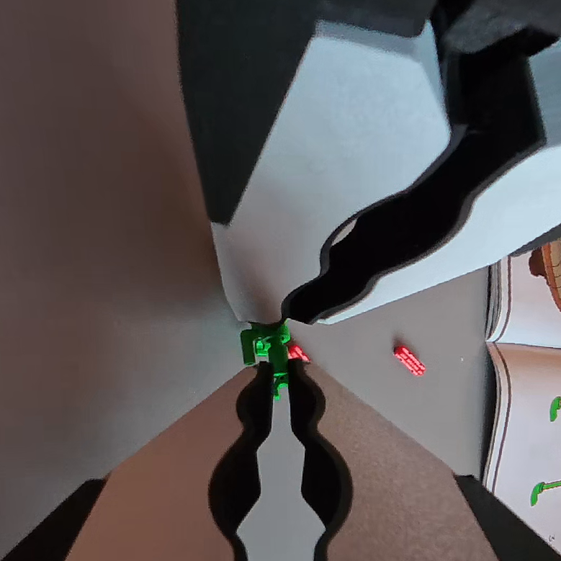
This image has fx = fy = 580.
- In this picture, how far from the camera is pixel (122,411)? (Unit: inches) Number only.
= 5.7
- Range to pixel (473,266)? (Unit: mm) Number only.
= 124
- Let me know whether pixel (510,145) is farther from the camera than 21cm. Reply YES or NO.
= NO
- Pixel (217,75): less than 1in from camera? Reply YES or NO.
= NO
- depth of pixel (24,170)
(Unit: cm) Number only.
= 14.0
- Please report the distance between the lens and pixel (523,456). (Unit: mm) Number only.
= 254
